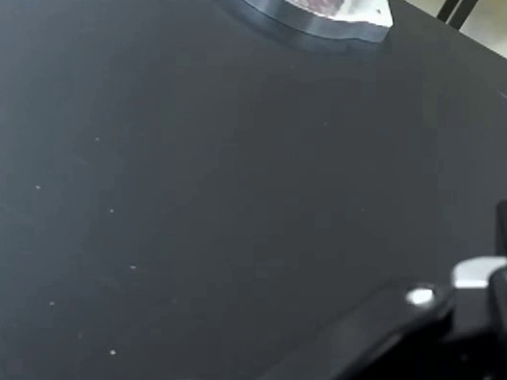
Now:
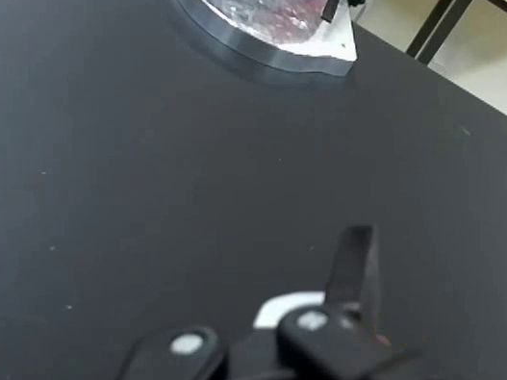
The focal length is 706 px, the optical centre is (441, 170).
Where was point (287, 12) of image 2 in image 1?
out of view
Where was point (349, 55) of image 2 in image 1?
[385, 21]
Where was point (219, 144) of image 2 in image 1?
[265, 109]
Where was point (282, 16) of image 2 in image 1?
out of view
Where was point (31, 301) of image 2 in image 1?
[95, 262]
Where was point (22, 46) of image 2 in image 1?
[67, 15]
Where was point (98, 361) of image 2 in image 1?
[165, 319]
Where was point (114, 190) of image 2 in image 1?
[166, 155]
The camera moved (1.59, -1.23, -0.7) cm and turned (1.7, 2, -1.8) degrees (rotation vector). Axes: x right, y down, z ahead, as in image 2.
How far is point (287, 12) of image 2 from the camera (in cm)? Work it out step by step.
Match in image 1: out of view, so can't triangulate
Depth by eye ≈ 64.1 cm
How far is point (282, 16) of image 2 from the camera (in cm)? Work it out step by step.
Match in image 1: out of view, so can't triangulate
Depth by eye ≈ 62.8 cm
